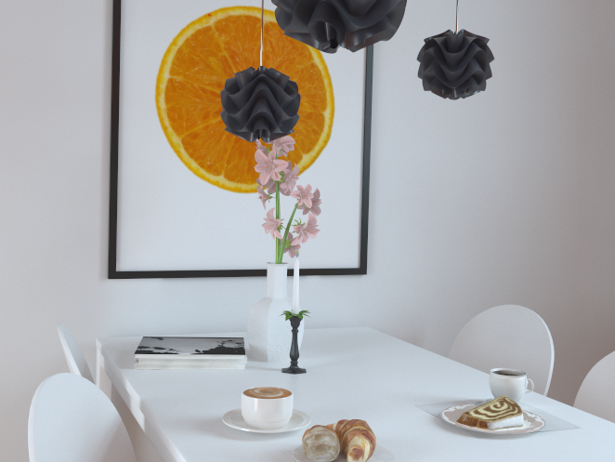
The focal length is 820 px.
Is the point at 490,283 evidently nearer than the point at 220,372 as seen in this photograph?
No

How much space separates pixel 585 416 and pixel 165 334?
122 cm

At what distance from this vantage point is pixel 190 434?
144 cm

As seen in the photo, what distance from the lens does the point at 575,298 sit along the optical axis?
115 inches

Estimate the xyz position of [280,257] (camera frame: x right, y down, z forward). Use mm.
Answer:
(-69, 65, 2068)

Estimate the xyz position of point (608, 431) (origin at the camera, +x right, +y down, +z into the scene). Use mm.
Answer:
(554, 370, 1536)

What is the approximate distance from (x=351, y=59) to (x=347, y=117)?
0.18m

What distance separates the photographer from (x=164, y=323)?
2378mm

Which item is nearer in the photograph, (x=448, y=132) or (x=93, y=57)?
(x=93, y=57)

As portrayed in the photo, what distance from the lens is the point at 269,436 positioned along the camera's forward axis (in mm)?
1445

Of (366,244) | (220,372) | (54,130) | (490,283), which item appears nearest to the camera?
(220,372)

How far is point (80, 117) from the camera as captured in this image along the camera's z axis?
2251mm

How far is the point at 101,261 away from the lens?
2298 mm

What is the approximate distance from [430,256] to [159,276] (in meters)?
0.90

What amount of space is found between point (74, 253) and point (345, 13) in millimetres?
1063

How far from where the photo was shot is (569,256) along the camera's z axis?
9.52 ft

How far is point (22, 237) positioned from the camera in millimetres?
2216

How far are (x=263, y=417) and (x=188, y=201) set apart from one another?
3.42 ft

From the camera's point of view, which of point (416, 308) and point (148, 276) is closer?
point (148, 276)

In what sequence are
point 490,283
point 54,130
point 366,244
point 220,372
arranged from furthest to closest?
point 490,283 → point 366,244 → point 54,130 → point 220,372

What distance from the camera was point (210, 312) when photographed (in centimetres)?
243

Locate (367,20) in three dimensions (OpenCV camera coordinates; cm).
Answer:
(12, -44, 170)

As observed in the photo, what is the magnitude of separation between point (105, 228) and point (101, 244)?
0.05 metres
